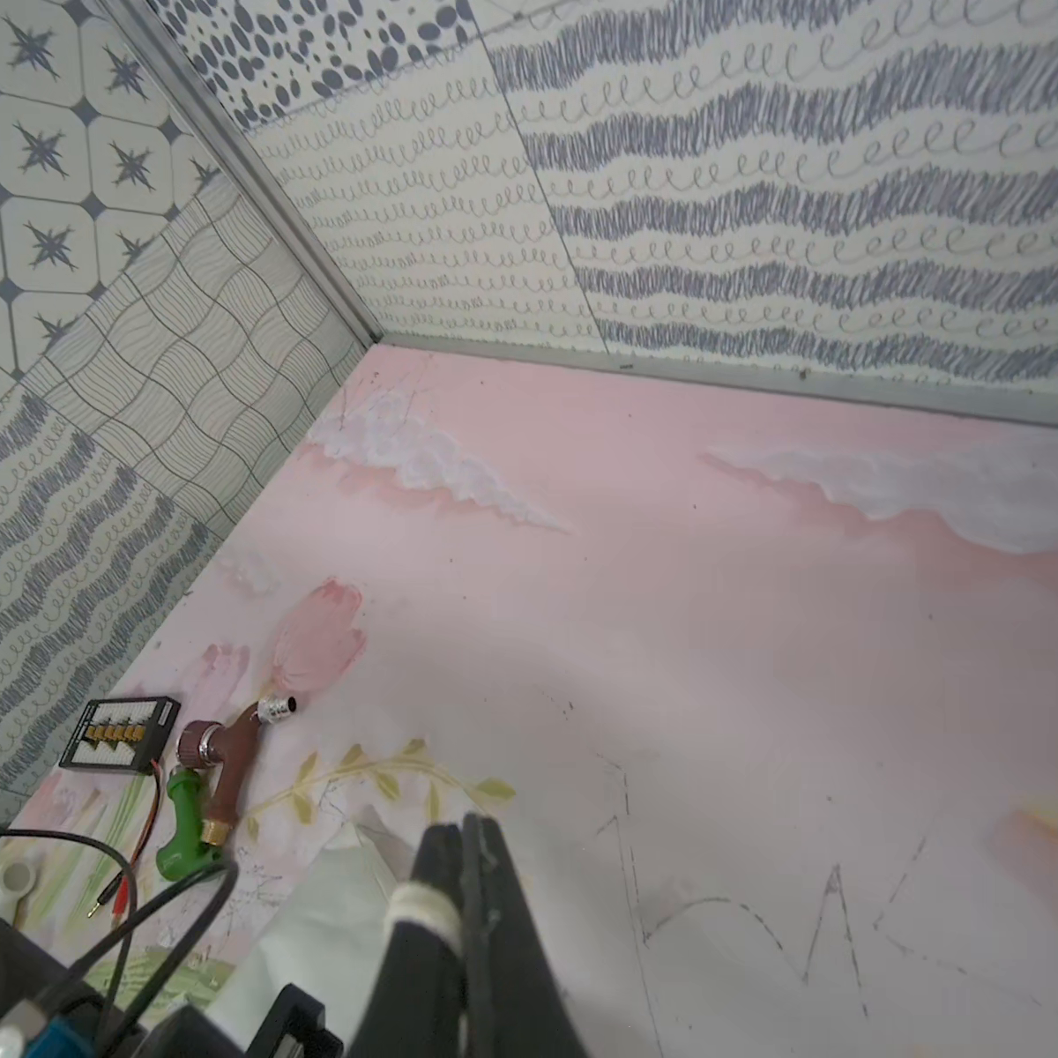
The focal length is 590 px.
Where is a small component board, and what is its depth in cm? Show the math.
Pixel: (124, 729)
Edge pixels: (117, 770), (121, 698)
Size in the image = sqrt((121 - 117)^2 + (770 - 698)^2) = 72 px
True size ≈ 7.2 cm
Depth = focal length * true size / size in the image = 590 * 7.2 / 72 = 59.0 cm
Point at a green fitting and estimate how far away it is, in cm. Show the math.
Pixel: (183, 853)
Edge pixels: (170, 780), (191, 872)
Size in the image = sqrt((191 - 170)^2 + (872 - 780)^2) = 94 px
True size ≈ 7.8 cm
Depth = focal length * true size / size in the image = 590 * 7.8 / 94 = 49.0 cm
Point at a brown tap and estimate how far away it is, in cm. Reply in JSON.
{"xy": [212, 743], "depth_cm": 50.8}
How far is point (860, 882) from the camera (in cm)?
27.9
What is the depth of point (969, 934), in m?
0.25
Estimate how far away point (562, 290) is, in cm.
55.2
